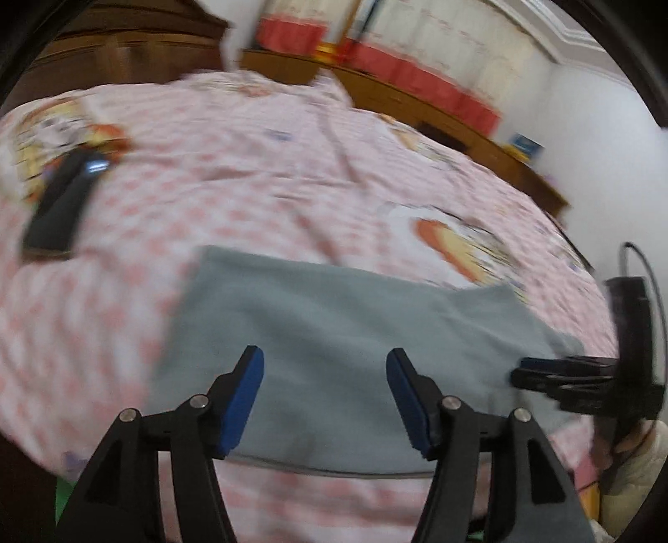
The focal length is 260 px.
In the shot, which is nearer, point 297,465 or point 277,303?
point 297,465

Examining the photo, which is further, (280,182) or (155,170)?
(280,182)

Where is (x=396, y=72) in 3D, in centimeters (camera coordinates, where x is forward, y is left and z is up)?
(176.4, -70.9, 206.1)

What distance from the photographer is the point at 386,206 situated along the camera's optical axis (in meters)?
0.413

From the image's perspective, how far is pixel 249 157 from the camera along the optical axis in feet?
1.196

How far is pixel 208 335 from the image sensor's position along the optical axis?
0.156 m

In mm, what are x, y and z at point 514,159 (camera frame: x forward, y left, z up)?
(1739, -1852, 1214)

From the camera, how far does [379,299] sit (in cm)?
21.7

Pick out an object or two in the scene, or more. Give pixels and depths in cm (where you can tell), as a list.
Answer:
- pink checked bedspread (234,167): 32.5 cm
- dark phone (63,205)

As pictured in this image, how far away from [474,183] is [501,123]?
2.565m

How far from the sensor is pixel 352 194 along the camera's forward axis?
16.12 inches

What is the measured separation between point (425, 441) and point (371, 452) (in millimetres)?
117

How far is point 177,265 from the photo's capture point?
0.174 meters

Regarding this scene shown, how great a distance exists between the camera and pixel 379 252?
0.964 feet

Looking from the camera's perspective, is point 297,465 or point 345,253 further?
point 345,253

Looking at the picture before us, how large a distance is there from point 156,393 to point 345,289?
16.3cm

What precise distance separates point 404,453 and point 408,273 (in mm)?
189

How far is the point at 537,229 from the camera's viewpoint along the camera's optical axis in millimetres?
685
